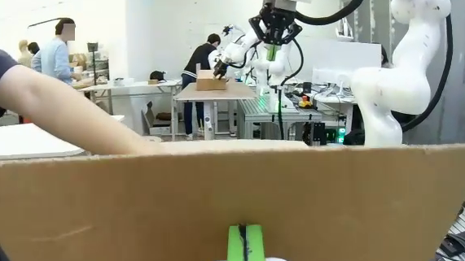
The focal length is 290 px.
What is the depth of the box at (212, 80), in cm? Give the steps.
Real size ≈ 24.0 cm
Edges: (197, 80), (225, 80)
Size in the image = 225 − 197 = 28 px
Distance from the camera = focal length × real size ÷ size in the image = 290 × 24.0 ÷ 28 = 248.6 cm
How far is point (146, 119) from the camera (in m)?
4.347
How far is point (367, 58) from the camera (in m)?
1.958
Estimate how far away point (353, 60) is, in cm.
204.8
